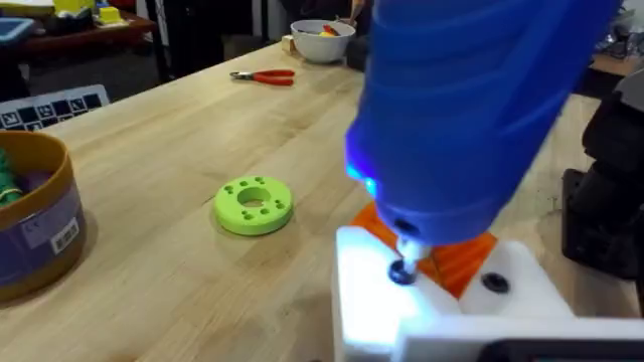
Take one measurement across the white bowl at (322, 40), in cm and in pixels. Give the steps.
Physical size ≈ 12.7 cm
Edge pixels: (294, 41), (349, 41)
Apparent size = 349 − 294 = 55 px
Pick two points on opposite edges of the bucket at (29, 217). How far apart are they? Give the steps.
Physical size ≈ 14.3 cm
Edge pixels: (43, 134), (43, 287)
Apparent size = 287 − 134 = 153 px
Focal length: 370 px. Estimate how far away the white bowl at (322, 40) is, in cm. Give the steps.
Depth = focal length × physical size ÷ apparent size = 370 × 12.7 ÷ 55 = 85.4 cm
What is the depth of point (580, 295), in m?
0.362
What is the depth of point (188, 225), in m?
0.404
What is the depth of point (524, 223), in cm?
44.6
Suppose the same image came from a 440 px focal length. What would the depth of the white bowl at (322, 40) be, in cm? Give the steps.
Depth = focal length × physical size ÷ apparent size = 440 × 12.7 ÷ 55 = 101.6 cm
